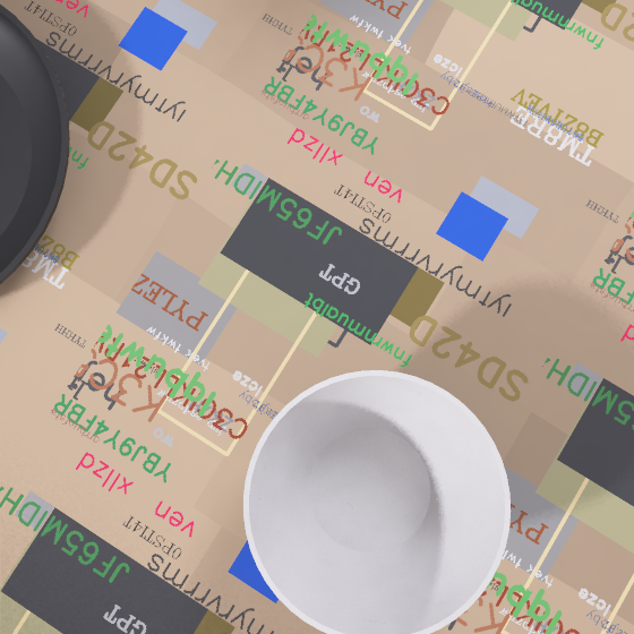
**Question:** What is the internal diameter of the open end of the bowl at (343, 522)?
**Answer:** Roughly 8.1 cm.

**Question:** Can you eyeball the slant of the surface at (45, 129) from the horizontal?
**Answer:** Roughly 26 deg.

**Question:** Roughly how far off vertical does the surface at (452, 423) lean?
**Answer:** Roughly 21 deg.

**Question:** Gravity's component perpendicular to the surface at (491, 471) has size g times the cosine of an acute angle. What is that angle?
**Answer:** Roughly 72 deg.

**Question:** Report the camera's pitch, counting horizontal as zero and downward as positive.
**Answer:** Roughly 82 deg.

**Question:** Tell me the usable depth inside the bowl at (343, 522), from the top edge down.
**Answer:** Roughly 4.2 cm.

